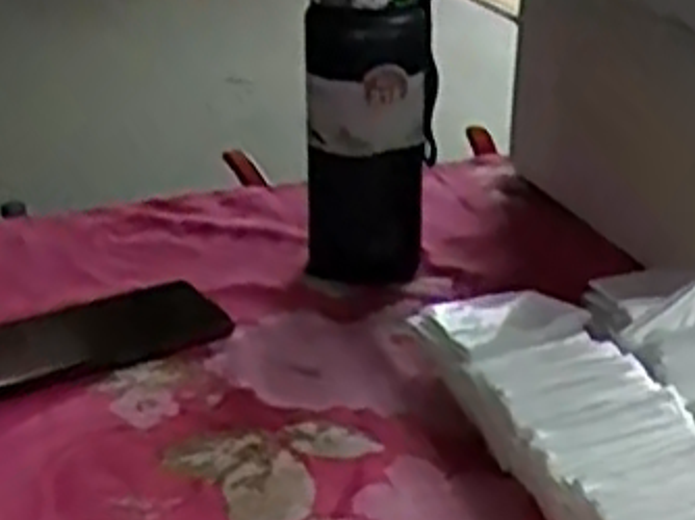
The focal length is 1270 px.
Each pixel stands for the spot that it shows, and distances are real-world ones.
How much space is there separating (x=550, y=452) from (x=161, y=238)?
37.1cm

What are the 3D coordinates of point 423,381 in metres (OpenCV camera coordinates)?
(0.043, 0.070, 0.727)

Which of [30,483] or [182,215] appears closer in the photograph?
[30,483]

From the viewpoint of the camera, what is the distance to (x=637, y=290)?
0.752 meters

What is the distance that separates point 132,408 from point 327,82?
0.236 m

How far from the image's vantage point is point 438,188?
95.3 centimetres

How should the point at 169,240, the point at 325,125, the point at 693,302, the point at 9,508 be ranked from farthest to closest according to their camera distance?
the point at 169,240 > the point at 325,125 > the point at 693,302 > the point at 9,508

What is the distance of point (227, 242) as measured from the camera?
884 mm

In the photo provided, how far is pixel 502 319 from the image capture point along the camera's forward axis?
716 mm

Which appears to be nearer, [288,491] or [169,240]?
[288,491]

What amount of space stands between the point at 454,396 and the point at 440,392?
0.011 meters

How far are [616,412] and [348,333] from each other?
0.206 metres

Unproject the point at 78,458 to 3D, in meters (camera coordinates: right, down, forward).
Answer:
(-0.137, 0.102, 0.657)

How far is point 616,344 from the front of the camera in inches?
27.60

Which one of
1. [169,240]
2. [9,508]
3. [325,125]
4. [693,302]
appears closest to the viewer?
[9,508]

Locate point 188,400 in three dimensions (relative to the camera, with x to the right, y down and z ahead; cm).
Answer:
(-8.7, 7.7, 70.6)

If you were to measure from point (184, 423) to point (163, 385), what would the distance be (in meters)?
0.033

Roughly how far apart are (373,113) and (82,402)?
9.59 inches

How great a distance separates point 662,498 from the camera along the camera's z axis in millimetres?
576

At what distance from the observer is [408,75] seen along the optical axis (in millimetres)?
777

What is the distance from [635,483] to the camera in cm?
58.7

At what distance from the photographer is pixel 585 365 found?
26.70 inches
